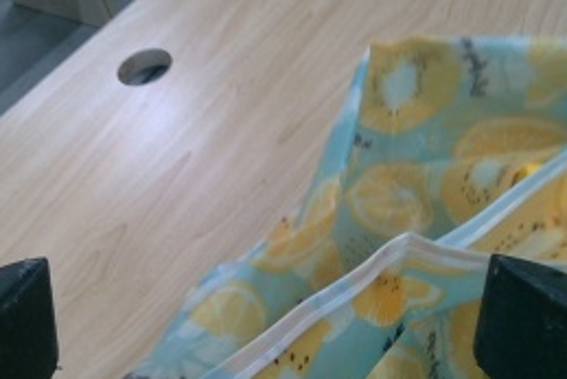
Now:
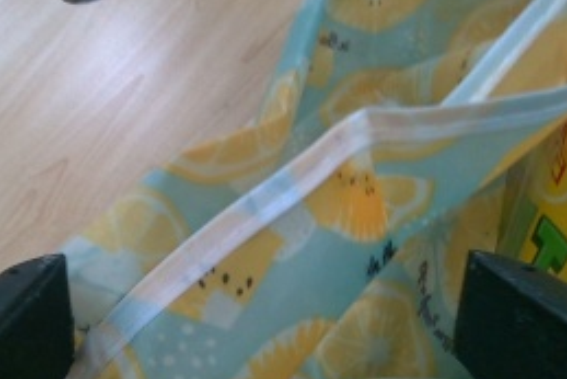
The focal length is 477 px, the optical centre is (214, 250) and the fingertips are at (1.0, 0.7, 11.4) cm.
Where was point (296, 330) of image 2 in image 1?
out of view
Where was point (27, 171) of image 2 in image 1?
[91, 234]
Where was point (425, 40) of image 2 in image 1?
[435, 142]
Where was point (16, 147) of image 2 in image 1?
[81, 212]
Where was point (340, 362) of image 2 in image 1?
out of view
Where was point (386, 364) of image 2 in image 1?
out of view
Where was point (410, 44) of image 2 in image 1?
[422, 145]
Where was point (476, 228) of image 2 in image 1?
[474, 312]
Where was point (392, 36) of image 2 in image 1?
[408, 138]
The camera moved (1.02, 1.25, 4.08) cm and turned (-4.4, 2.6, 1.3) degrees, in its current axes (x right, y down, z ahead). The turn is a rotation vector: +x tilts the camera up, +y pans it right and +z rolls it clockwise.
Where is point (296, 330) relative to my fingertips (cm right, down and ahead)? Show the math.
In image 1: out of view, so can't triangulate
Depth ≈ 10.1 cm
Right of the camera = (x − centre x) × depth / focal length = (296 − 214) × 10.1 / 477 = 1.7 cm
Down from the camera = (y − centre y) × depth / focal length = (330 − 250) × 10.1 / 477 = 1.7 cm
From the fingertips = (right, down, depth) − fingertips = (1.7, 1.7, 10.1) − (1.0, 0.7, 11.4) = (0.7, 1.0, -1.3) cm
If I closed now, would that point be between the fingertips? yes
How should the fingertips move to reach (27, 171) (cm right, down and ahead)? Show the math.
In image 1: (91, 234)
Lens distortion: small
Without the rotation = (91, 234) rotated by (4.4, -2.6, -1.3) degrees = (66, 200)
Parallax in x = 66 − 27 = 39 px
Pixels from centre = 66 − 214 = -148 px
Depth = (focal length × move right − pixels from centre × move ahead) / parallax = (477 × 1.02 − (-148) × 4.08) / 39 = (486.54 − (-603.84)) / 39 = 1090.38 / 39 = 28.0 cm
Right of the camera = (x − centre x) × depth / focal length = (27 − 214) × 28.0 / 477 = -11.0 cm
Down from the camera = (y − centre y) × depth / focal length = (171 − 250) × 28.0 / 477 = -4.6 cm
From the fingertips = (right, down, depth) − fingertips = (-11.0, -4.6, 28.0) − (1.0, 0.7, 11.4) = (-12.0, -5.3, 16.6) cm
If I closed now, would that point be between the fingertips? no
